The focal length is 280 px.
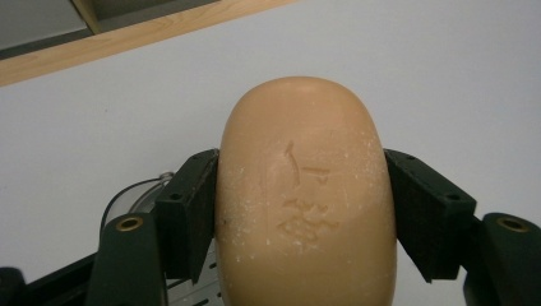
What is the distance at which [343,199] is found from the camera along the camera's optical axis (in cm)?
7.3

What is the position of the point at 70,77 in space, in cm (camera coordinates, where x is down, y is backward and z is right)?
(-8.1, -29.1, -21.2)

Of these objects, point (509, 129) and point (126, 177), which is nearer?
point (126, 177)

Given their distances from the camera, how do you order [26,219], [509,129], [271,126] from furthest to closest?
[509,129]
[26,219]
[271,126]

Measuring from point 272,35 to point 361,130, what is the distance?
0.909ft

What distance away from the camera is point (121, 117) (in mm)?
264

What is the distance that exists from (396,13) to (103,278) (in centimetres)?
40.4

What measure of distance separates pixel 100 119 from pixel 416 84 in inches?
12.51

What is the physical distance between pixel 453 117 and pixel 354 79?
102 mm

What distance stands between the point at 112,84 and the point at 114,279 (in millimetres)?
288

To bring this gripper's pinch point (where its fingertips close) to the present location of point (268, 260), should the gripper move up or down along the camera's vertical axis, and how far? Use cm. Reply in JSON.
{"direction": "down", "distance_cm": 1.9}

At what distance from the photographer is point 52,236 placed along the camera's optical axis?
0.208 metres

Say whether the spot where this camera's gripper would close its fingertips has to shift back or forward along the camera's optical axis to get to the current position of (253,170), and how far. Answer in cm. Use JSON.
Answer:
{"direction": "back", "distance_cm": 3.7}

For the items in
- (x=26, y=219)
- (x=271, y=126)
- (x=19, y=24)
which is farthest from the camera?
(x=19, y=24)

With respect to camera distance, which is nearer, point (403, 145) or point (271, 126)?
point (271, 126)

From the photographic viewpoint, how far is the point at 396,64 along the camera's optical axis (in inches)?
11.84

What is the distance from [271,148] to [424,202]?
43 millimetres

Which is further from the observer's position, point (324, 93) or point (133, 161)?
point (133, 161)

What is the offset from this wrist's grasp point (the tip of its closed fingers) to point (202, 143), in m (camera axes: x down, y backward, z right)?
(-0.016, -0.136, -0.071)

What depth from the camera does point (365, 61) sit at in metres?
0.302

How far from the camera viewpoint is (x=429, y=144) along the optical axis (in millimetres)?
249

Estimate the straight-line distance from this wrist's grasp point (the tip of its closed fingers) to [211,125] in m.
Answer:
0.163

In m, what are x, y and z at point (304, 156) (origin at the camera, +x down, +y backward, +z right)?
(0.001, -0.076, 0.009)

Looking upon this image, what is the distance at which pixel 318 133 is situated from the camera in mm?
79

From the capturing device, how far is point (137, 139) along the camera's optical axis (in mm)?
252

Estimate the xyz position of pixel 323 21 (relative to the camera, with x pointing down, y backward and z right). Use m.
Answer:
(-0.162, -0.338, 0.065)

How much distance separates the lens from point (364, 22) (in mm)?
337
